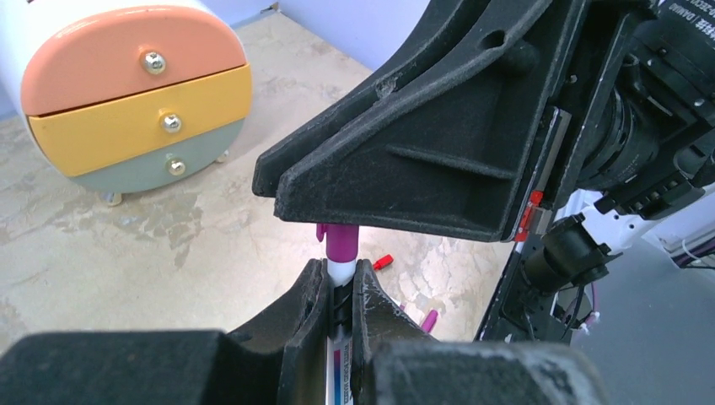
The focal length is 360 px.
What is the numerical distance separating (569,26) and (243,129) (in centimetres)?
56.5

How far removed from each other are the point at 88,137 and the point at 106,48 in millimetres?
95

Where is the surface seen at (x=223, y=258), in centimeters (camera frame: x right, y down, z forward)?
(-18.1, 6.8, 47.1)

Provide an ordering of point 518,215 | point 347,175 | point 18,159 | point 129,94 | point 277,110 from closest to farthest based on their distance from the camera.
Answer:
1. point 347,175
2. point 518,215
3. point 129,94
4. point 18,159
5. point 277,110

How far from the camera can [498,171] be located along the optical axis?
0.398ft

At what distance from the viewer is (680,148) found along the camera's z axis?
0.194 metres

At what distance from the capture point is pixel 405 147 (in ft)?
0.367

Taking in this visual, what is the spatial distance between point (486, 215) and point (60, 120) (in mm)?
390

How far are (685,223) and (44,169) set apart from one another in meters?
1.077

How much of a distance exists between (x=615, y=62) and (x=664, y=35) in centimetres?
6.0

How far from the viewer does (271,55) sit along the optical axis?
2.441ft

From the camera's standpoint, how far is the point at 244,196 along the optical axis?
53.3 cm

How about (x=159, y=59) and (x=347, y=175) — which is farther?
(x=159, y=59)

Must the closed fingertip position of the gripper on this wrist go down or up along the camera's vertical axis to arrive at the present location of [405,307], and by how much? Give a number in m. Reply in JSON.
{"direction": "down", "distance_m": 0.116}

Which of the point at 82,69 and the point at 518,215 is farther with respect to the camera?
the point at 82,69

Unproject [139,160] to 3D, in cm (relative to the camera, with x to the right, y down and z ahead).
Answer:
(-26.2, -5.3, 42.3)

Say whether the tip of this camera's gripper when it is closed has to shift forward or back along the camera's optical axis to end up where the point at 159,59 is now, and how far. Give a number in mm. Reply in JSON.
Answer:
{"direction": "forward", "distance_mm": 196}

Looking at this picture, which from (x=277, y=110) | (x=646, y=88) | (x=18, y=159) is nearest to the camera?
(x=646, y=88)

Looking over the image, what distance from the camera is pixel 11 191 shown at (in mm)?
447

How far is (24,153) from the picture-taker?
48.0cm

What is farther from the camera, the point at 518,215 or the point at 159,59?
the point at 159,59

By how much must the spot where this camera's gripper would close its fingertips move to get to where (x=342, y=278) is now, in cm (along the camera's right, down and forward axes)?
(0.1, 0.1, -2.5)

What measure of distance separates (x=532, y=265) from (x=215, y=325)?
0.454 metres

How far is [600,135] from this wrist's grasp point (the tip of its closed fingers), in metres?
0.122

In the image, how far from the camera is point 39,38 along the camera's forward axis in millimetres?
296

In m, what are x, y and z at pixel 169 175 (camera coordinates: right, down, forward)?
(-0.254, -0.040, 0.476)

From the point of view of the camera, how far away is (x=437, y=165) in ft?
0.397
